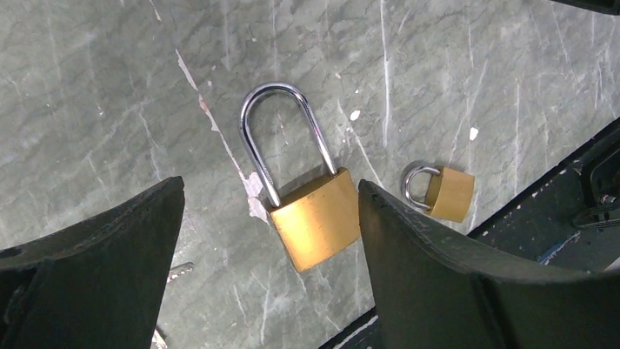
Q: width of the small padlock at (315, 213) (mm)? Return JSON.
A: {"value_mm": 44}
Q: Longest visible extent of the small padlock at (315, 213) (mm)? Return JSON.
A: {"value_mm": 113}
